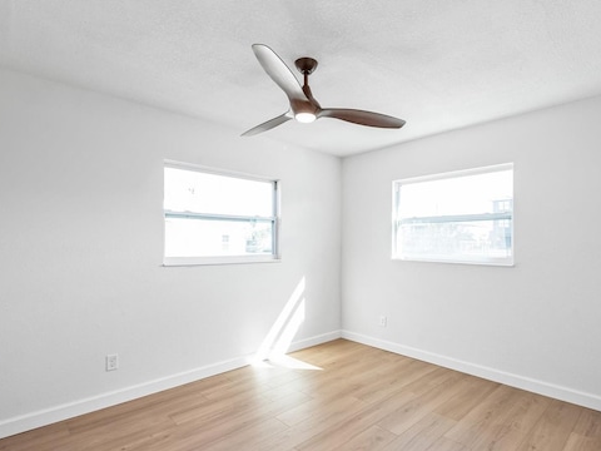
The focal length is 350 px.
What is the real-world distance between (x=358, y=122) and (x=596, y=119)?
1.93m

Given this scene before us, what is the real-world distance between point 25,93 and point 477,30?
2907mm

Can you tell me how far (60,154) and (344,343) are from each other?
345 centimetres

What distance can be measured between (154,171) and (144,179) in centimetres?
12

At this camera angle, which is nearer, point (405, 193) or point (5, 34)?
point (5, 34)

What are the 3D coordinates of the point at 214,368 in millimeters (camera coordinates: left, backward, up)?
(805, -3370, -1372)

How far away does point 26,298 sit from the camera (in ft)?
8.24

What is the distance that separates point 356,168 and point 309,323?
2030 mm

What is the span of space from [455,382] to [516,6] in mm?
2885

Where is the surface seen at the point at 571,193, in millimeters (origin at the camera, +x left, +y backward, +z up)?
(-2193, -2725, 254)

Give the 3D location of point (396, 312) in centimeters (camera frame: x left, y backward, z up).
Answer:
(-112, -397, -101)

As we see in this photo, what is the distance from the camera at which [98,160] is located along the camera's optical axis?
9.27ft

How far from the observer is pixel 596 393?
2524mm

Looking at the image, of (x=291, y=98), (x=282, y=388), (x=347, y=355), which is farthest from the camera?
(x=347, y=355)

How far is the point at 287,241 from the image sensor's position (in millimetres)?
4056

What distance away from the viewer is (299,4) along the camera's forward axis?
1.76 m

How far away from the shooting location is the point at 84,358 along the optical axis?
2703 millimetres

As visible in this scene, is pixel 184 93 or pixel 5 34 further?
pixel 184 93

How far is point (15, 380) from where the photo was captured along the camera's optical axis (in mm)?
2440

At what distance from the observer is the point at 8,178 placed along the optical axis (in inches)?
97.6

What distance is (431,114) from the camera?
312 centimetres

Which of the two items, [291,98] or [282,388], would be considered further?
[282,388]

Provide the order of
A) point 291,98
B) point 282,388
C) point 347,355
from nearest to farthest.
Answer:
point 291,98
point 282,388
point 347,355
